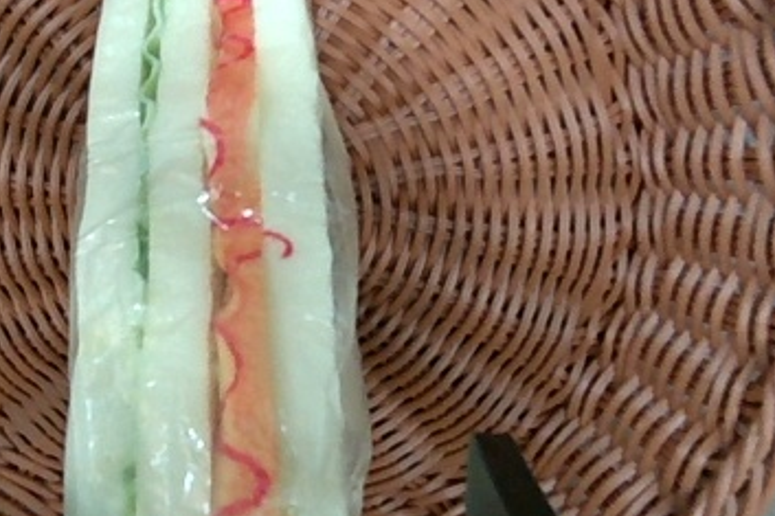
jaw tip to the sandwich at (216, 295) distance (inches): 1.2
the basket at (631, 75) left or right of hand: right
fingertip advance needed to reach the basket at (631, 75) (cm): 7.6
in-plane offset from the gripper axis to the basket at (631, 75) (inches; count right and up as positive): (4.1, 2.6)
